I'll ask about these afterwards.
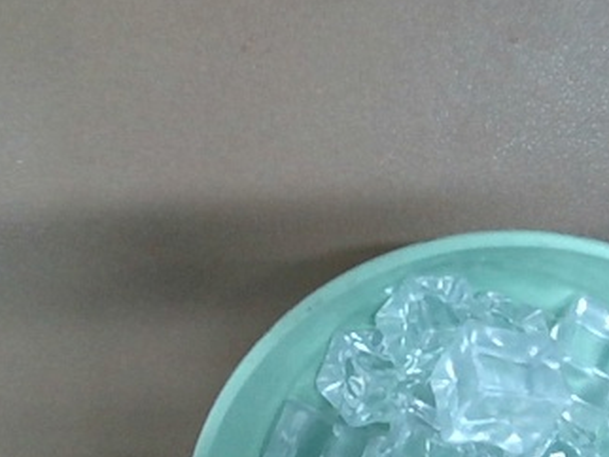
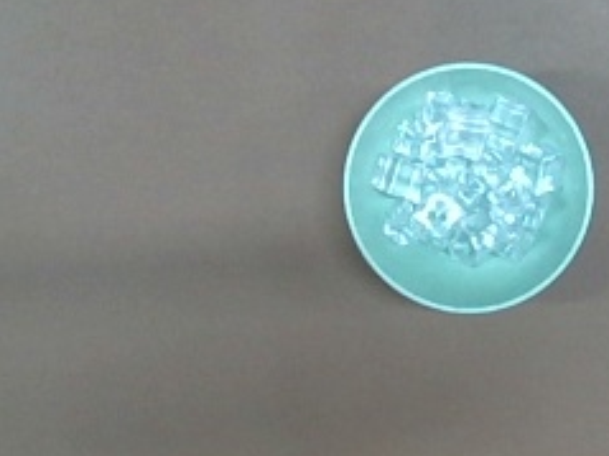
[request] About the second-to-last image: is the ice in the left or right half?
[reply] right
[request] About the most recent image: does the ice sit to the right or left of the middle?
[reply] right
